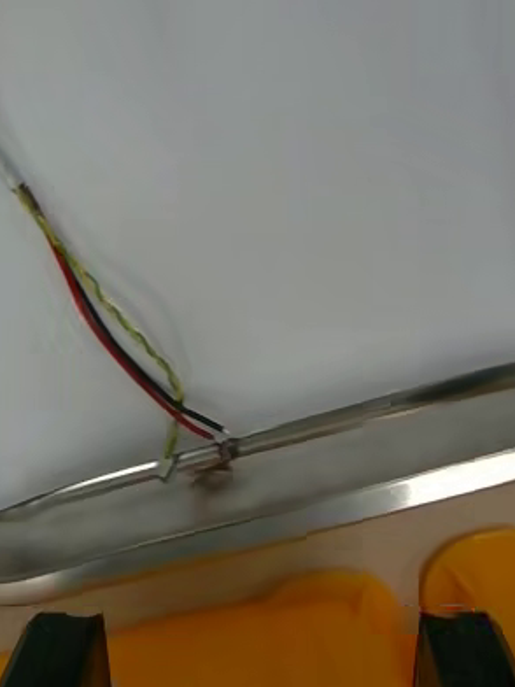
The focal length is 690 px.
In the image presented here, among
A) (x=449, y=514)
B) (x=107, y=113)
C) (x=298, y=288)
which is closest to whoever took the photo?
(x=107, y=113)

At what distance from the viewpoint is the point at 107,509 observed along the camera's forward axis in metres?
0.228

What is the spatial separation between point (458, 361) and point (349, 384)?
3.5 centimetres

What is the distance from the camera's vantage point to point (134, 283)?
0.684 ft

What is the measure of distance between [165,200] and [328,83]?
5.7 cm

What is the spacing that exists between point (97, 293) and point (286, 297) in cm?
5.7

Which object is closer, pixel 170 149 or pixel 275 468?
pixel 170 149

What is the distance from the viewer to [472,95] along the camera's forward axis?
0.190 meters

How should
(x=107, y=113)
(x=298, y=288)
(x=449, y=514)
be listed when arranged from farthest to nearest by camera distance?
1. (x=449, y=514)
2. (x=298, y=288)
3. (x=107, y=113)

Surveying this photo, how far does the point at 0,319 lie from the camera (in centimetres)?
21.2

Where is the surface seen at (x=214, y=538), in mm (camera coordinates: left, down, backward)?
(13, 59, -213)

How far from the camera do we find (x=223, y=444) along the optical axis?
230 mm

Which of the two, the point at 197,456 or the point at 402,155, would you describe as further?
the point at 197,456

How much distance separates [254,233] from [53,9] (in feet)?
0.269

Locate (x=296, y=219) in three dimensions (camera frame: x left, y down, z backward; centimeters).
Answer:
(-1.2, -3.7, -20.2)

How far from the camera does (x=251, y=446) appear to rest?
22.8 cm

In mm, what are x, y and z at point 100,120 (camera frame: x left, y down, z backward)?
(44, -62, -190)

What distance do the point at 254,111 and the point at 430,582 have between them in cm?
17.5

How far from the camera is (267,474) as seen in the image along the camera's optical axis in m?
0.220

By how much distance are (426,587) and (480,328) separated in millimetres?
100

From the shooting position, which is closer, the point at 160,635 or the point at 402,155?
the point at 402,155

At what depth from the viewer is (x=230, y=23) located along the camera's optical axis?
0.181m

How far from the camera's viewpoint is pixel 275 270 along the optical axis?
20.8 centimetres
